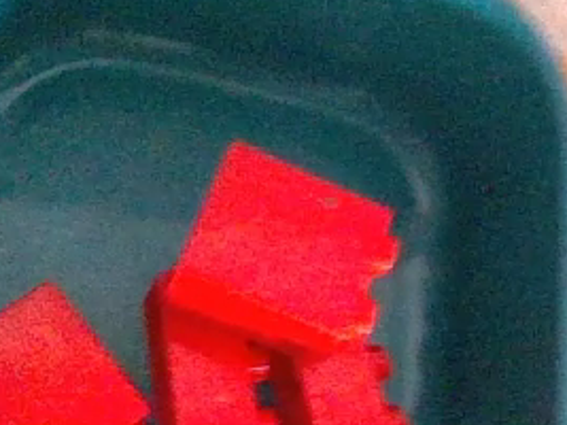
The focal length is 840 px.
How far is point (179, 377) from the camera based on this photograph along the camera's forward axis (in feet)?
0.644

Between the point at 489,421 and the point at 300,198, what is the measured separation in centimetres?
7.8

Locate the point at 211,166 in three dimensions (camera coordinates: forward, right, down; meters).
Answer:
(0.248, -0.020, -0.013)

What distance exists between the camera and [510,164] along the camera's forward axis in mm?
222

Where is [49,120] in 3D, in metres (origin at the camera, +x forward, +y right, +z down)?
(0.242, -0.064, -0.025)

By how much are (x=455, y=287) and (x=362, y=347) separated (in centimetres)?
4.6

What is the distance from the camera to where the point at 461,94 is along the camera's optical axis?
234 mm

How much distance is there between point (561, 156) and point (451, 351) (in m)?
0.067

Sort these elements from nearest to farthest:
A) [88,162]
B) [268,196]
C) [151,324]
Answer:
1. [268,196]
2. [151,324]
3. [88,162]

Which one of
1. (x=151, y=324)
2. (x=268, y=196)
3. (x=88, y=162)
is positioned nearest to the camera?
(x=268, y=196)

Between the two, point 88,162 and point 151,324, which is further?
point 88,162

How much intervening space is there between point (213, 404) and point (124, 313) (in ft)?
0.153

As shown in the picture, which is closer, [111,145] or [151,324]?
[151,324]

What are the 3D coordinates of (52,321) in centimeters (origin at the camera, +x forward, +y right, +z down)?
(19.6, -5.2, 2.5)

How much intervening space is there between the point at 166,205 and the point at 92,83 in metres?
0.041

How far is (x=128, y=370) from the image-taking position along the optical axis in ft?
0.739

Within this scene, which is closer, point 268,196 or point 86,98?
point 268,196

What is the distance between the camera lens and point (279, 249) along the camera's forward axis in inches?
7.02

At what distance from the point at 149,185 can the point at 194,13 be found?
1.95 inches

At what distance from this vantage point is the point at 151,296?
0.210m

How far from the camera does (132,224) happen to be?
0.238m

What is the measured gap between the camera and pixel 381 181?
25.6 cm

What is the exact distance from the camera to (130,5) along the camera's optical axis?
0.236 meters
